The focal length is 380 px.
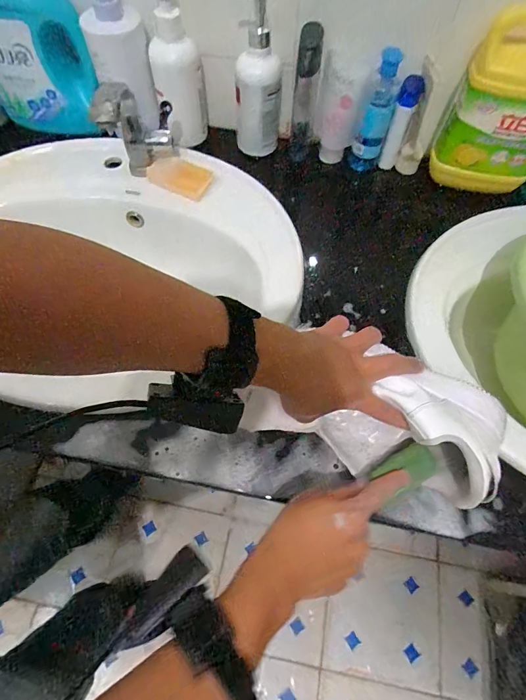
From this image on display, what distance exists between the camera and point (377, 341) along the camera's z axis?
1.242 feet

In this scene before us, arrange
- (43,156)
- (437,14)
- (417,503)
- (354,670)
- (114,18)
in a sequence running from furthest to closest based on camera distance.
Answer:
(354,670) > (43,156) > (114,18) > (437,14) > (417,503)

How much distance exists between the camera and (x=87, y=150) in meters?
0.619

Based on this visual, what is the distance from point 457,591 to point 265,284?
1.024 meters

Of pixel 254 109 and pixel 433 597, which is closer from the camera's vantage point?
pixel 254 109

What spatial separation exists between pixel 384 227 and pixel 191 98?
0.390m

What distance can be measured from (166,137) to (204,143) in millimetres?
111

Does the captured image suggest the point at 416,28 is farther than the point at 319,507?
Yes

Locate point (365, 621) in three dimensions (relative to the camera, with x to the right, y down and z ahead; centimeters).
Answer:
(27.3, 72.6, 102.4)

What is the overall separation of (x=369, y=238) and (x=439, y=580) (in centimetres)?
94.8

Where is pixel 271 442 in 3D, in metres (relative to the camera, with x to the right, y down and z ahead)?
(0.009, 0.107, 0.439)

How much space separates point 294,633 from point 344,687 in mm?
164

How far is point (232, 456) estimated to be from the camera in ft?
1.411

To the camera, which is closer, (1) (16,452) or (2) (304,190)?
(1) (16,452)

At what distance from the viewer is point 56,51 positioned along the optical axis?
550mm

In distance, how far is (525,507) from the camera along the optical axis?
1.358ft

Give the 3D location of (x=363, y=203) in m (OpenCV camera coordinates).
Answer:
(0.179, -0.261, 0.682)

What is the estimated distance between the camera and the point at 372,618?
3.370 ft

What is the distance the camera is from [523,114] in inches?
19.33

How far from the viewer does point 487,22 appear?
475mm

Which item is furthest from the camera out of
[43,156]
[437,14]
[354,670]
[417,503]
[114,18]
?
[354,670]

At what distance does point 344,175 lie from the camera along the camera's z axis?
2.122ft

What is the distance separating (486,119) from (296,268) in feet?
1.029
